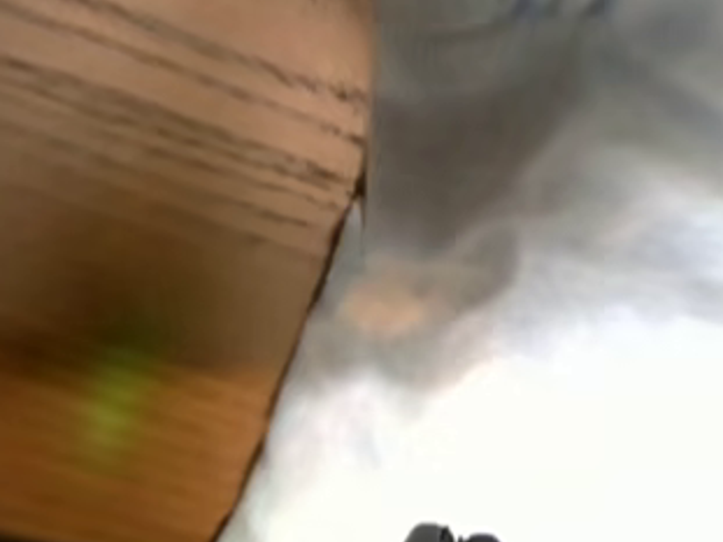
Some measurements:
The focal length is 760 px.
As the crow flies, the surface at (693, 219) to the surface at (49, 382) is 107 millimeters.
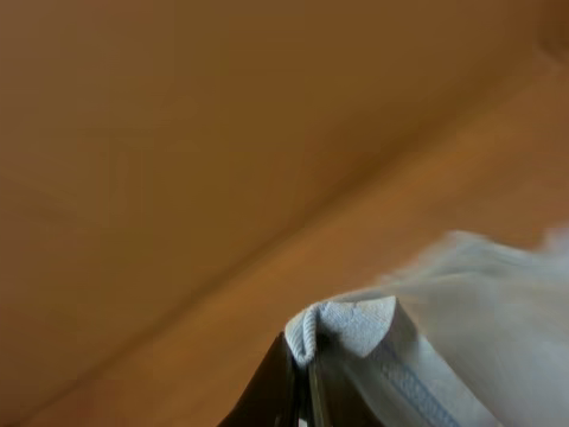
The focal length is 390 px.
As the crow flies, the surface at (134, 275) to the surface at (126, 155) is 223 millimeters.
